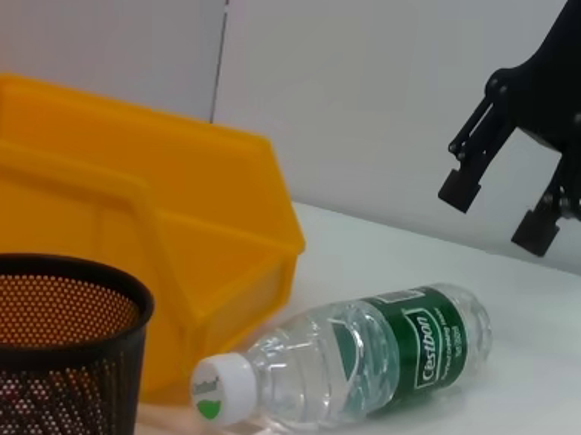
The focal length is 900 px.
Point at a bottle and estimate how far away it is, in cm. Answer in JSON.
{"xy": [343, 361], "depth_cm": 45.3}
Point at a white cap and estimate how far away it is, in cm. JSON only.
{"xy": [224, 391], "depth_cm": 41.3}
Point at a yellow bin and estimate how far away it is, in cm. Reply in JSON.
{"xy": [178, 201], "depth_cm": 55.6}
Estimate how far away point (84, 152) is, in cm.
56.4
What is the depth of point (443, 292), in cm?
52.3
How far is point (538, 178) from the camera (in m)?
0.823
